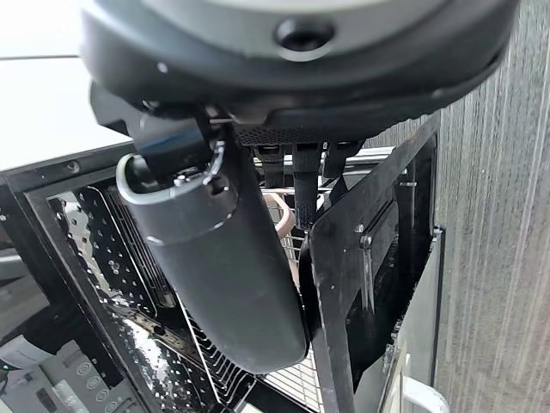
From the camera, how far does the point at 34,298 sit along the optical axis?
240mm

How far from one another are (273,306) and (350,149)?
0.081 m

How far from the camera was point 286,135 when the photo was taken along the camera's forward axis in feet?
0.260

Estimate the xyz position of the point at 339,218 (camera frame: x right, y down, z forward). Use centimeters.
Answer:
(2.3, 0.1, 9.1)

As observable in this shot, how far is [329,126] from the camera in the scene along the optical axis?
0.065 metres

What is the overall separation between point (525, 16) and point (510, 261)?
456 millimetres

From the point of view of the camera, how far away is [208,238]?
6.1cm

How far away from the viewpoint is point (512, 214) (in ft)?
1.700

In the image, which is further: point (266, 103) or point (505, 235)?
point (505, 235)

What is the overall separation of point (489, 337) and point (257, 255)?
848mm

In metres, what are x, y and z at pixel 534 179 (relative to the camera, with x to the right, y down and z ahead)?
(0.483, -0.066, 0.478)

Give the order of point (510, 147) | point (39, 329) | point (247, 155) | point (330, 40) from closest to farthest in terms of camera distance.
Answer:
point (330, 40)
point (247, 155)
point (39, 329)
point (510, 147)

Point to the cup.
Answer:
[281,208]

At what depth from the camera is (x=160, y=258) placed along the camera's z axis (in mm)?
64

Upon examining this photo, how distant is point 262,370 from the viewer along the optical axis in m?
0.085

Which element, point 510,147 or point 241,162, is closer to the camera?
point 241,162

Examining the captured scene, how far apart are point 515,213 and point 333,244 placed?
2.066ft

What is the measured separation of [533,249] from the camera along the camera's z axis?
0.521m
